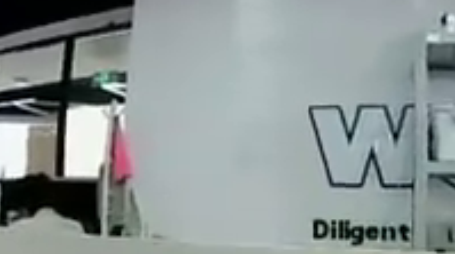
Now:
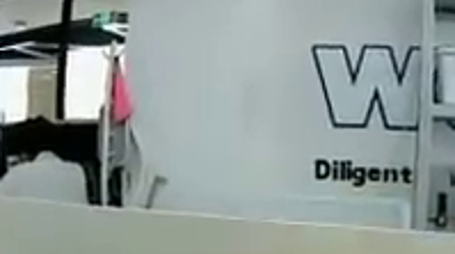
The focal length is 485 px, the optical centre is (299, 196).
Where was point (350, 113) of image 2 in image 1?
[347, 172]
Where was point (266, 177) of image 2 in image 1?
[264, 237]
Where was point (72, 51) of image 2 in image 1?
[71, 109]
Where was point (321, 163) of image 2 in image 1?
[319, 223]
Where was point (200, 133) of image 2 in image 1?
[198, 194]
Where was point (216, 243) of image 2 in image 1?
out of view
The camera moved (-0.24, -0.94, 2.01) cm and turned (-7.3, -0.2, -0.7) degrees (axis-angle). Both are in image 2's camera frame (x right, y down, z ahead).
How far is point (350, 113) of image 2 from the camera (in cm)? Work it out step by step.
In image 1: (347, 172)
Lens distortion: small
With the camera's turn undone = (347, 172) rotated by (7.3, 0.2, 0.7) degrees = (350, 110)
Shift in y = 110 - 113 = -3 px, too small to triangulate
Depth ~ 257.7 cm
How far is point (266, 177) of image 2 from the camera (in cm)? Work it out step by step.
In image 1: (264, 237)
Lens distortion: small
With the camera's turn undone = (264, 237) rotated by (7.3, 0.2, 0.7) degrees = (266, 175)
Shift in y = 175 - 177 = -2 px, too small to triangulate
Depth ~ 270.8 cm
